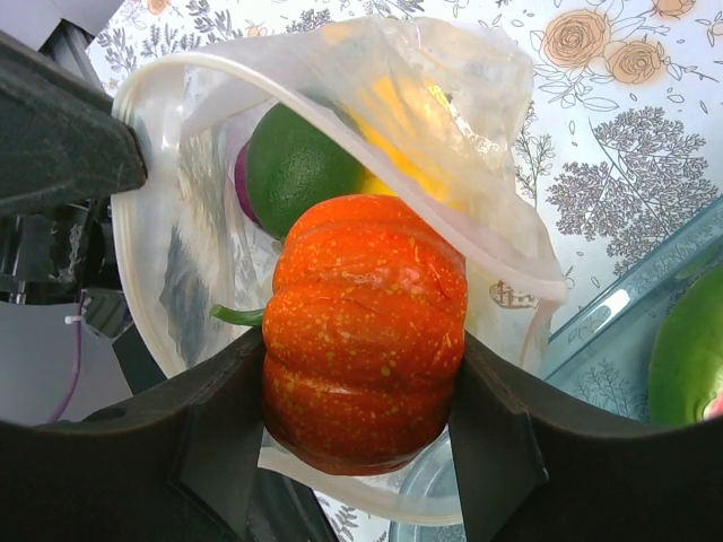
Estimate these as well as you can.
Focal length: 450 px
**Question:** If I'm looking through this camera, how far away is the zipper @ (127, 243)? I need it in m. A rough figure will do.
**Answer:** The camera sees the zipper @ (127, 243) at a depth of 0.11 m.

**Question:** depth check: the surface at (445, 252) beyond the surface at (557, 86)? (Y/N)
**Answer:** N

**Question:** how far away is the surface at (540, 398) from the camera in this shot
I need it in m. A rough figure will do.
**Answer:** Relative to the camera, the surface at (540, 398) sits at a depth of 0.08 m.

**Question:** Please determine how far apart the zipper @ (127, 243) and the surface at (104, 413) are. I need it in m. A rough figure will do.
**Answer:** The segment joining the zipper @ (127, 243) and the surface at (104, 413) has a length of 0.04 m.

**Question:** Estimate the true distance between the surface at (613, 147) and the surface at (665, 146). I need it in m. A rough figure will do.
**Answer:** A string stretched from the surface at (613, 147) to the surface at (665, 146) would measure 0.03 m.

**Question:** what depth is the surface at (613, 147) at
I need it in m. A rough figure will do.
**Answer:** Looking through the camera, the surface at (613, 147) is about 0.27 m away.

